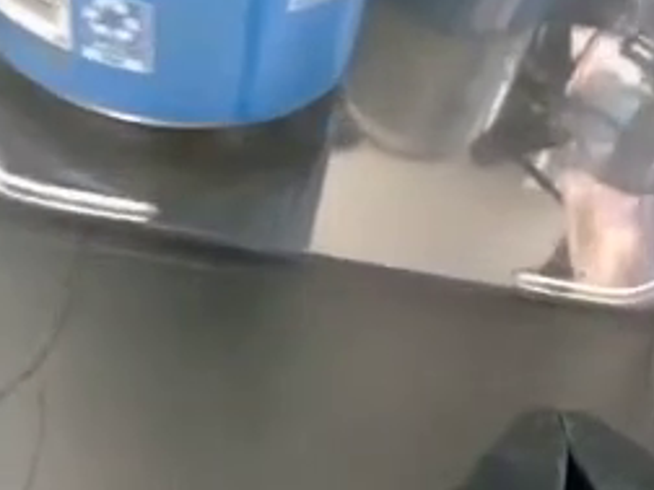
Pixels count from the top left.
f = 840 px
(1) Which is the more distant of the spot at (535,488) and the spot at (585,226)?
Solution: spot at (585,226)
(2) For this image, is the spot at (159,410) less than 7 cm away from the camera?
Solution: No
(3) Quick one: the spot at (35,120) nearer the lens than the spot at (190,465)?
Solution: No
